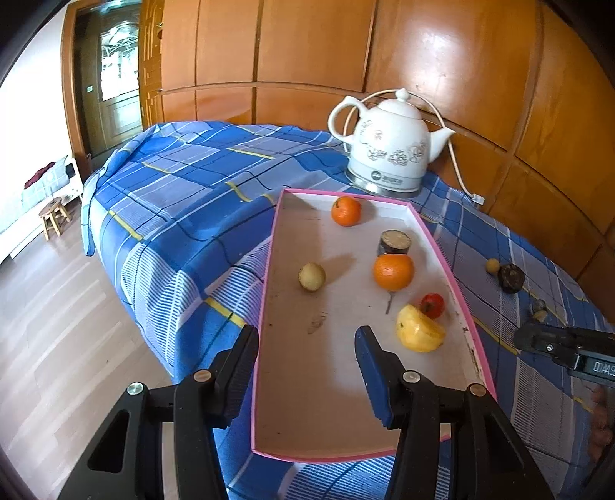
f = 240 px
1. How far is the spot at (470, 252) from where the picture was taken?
30 cm
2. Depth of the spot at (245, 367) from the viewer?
9 cm
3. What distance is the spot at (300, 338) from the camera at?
19 cm
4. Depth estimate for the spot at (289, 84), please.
54 cm
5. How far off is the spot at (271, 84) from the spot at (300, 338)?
74 cm
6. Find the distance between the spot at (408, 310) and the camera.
18 cm
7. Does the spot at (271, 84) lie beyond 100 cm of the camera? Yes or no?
No
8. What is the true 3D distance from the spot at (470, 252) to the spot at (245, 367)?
35 cm
